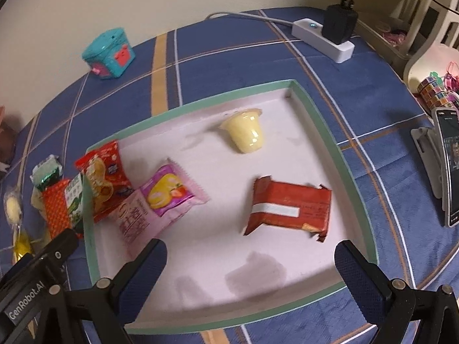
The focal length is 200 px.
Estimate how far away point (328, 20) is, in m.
0.231
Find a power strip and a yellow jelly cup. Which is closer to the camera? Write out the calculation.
Power strip: pixel (306, 30), depth ≈ 27.7 cm
Yellow jelly cup: pixel (242, 126), depth ≈ 19.8 cm
Comparison: 19.8 < 27.7
Closer to the camera: yellow jelly cup
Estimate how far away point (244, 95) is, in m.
0.231
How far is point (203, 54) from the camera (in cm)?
29.3
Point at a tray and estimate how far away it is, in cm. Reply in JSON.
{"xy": [222, 278], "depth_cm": 18.1}
